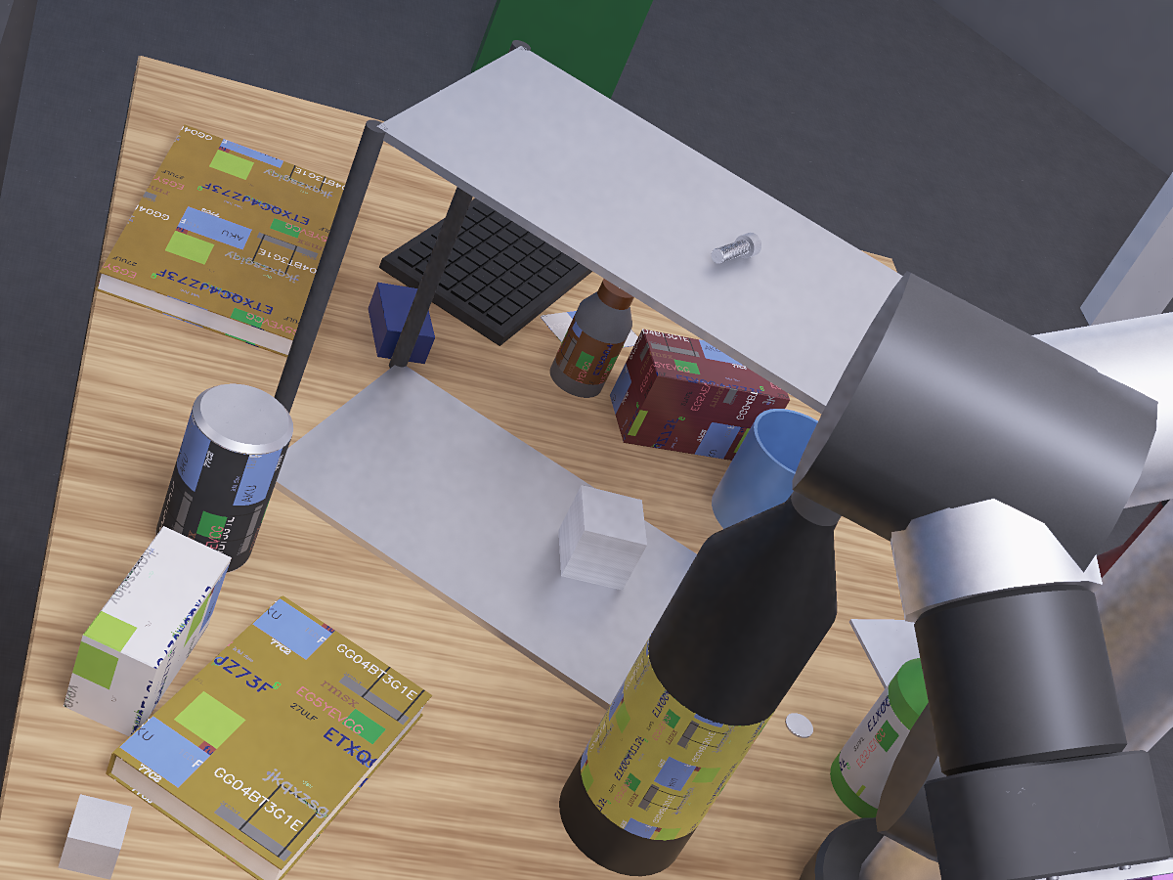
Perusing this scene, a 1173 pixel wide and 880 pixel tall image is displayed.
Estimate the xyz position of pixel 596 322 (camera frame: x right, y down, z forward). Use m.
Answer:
(0.009, -0.098, 1.421)

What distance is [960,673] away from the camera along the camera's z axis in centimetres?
68.0

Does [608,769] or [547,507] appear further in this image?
[547,507]

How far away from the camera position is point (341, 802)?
104.7 centimetres

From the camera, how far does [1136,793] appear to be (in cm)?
67.4

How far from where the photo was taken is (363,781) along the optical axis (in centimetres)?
107.5

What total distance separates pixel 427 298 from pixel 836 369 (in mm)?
417

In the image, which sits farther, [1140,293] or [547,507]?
[1140,293]

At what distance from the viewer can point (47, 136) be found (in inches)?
106.19

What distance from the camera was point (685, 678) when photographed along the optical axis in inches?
39.23

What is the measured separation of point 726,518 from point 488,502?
210 millimetres

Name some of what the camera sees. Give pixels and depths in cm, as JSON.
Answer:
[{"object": "bolt", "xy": [738, 248], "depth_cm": 109.4}, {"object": "book", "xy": [225, 241], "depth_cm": 141.4}]

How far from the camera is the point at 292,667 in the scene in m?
1.097

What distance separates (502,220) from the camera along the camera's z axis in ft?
5.249

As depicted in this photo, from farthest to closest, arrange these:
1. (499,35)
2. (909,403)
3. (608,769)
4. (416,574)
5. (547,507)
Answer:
(499,35) > (547,507) > (416,574) > (608,769) > (909,403)

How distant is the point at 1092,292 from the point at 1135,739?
2752mm

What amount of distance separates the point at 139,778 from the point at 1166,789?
1.898 metres

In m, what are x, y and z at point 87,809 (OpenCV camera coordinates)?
(-0.279, 0.206, 0.955)
